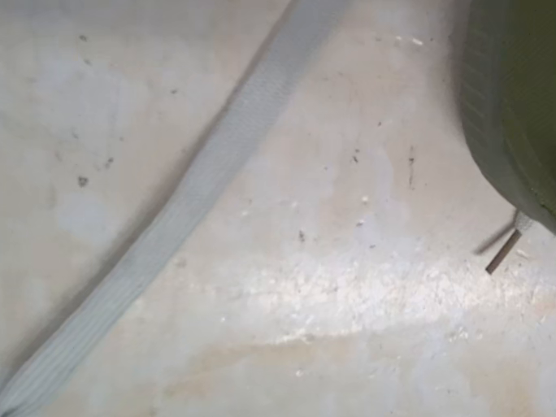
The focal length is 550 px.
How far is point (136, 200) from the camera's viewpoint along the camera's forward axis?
0.16 metres

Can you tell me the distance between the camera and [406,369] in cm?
19.5

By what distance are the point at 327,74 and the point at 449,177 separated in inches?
2.00

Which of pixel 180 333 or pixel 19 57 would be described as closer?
pixel 19 57

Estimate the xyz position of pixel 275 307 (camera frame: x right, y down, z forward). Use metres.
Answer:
(0.001, 0.028, 0.180)

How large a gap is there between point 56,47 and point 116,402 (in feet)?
0.32

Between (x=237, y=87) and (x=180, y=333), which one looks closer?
(x=237, y=87)

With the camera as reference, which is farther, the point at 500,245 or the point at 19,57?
the point at 500,245

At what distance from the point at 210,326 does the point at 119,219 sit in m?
0.04

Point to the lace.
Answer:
(291, 23)

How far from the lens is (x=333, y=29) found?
0.15 meters

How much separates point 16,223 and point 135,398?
0.197ft

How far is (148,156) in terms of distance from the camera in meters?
0.16

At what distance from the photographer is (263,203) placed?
0.17 meters

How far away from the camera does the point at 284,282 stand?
0.18 metres

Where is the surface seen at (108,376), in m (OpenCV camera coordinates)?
(-0.045, 0.044, 0.182)

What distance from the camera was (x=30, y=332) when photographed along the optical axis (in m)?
0.17

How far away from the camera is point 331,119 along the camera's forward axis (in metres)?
0.16
